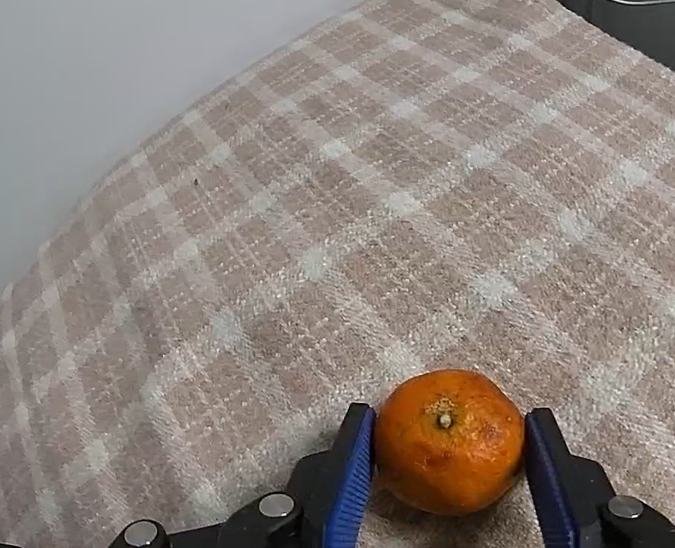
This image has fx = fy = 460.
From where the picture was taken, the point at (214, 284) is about 17.7 cm away.
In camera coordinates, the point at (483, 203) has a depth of 16.2 cm.
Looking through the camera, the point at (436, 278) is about 15.1 cm away.
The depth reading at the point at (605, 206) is 14.6 cm.
